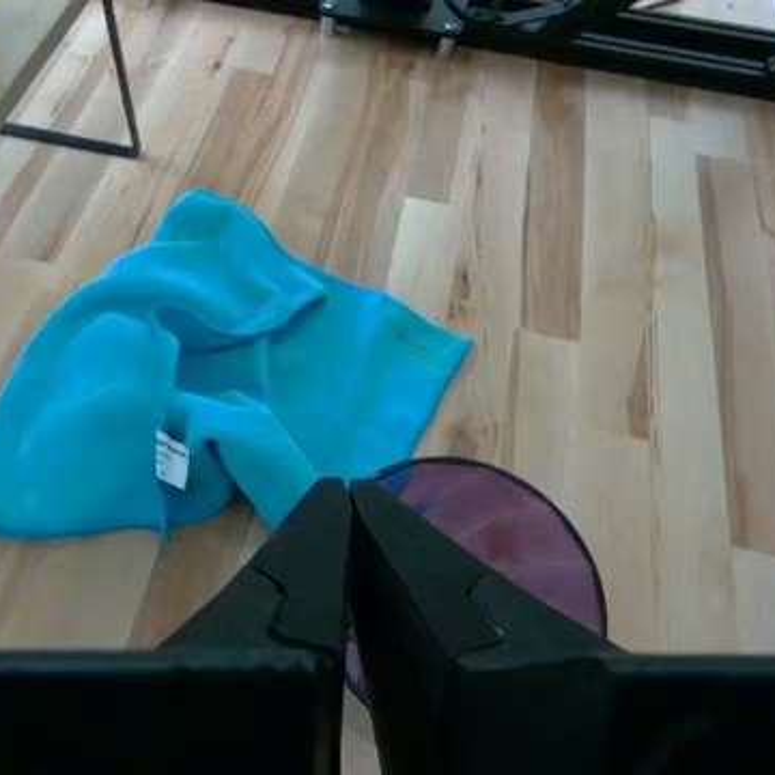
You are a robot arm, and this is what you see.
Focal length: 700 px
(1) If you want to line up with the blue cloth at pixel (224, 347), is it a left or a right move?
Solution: Left!
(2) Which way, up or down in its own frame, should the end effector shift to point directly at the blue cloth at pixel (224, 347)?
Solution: Shift down.
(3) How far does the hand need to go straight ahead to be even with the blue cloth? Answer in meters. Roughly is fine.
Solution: Close to 0.31 m.
